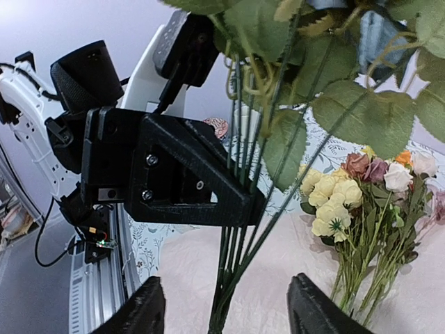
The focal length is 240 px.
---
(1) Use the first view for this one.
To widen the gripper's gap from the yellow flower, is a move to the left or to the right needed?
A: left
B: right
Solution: A
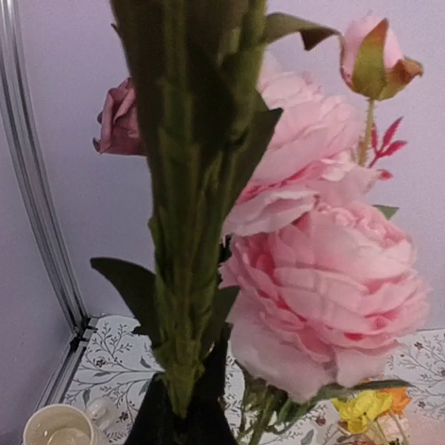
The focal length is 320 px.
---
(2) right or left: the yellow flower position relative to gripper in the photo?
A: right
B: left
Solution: A
